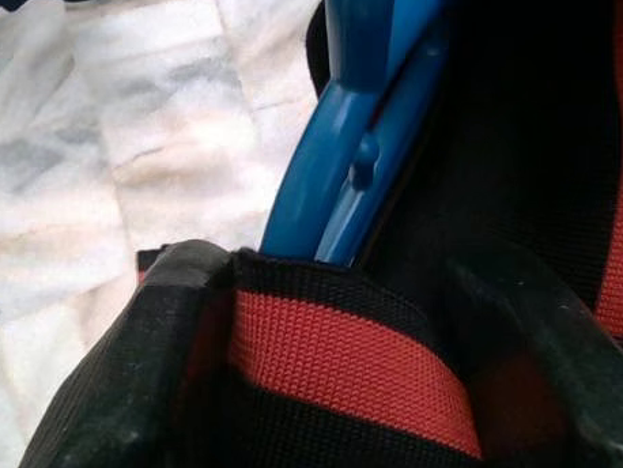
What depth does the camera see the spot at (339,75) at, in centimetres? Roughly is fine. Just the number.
8
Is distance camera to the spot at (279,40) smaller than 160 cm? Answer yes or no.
Yes.
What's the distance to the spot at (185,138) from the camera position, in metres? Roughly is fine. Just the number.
0.98
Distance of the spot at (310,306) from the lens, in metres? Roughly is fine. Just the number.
0.08
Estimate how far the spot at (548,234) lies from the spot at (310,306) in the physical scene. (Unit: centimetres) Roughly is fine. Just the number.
5
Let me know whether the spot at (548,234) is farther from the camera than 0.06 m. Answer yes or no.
Yes.
